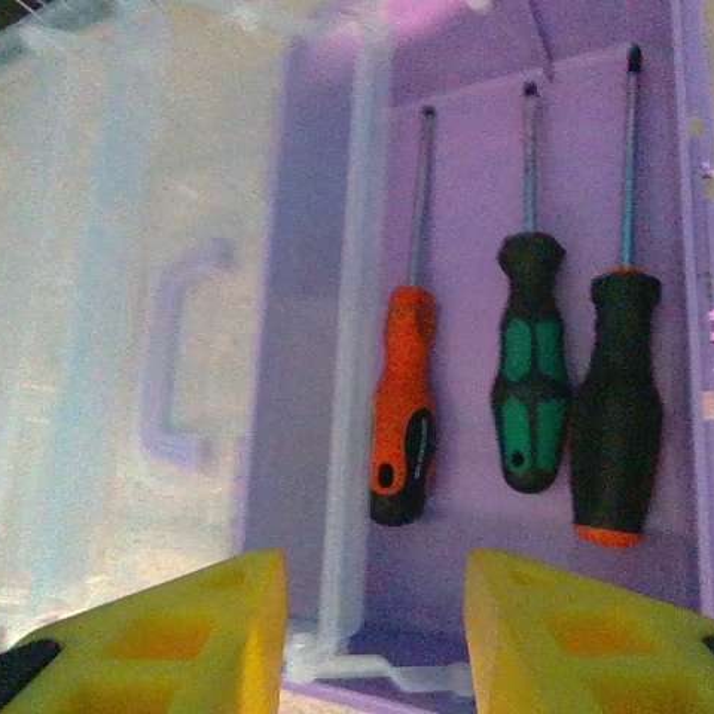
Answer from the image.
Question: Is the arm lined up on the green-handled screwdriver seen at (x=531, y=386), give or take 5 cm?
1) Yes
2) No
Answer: 2) No

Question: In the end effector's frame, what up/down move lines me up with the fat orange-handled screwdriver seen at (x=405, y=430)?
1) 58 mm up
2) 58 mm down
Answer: 2) 58 mm down

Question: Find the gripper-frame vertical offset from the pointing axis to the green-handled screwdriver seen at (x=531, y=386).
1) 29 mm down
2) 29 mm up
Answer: 1) 29 mm down

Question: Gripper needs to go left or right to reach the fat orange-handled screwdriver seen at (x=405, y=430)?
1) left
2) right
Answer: 2) right

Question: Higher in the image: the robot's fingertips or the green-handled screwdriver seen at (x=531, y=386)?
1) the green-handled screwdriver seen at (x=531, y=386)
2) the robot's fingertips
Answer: 1) the green-handled screwdriver seen at (x=531, y=386)

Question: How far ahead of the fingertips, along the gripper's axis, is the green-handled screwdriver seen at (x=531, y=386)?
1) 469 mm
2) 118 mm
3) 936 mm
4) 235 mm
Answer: 2) 118 mm

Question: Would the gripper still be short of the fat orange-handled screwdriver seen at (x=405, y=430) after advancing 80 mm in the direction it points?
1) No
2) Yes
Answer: 2) Yes

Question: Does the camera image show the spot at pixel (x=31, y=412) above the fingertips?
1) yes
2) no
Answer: 1) yes

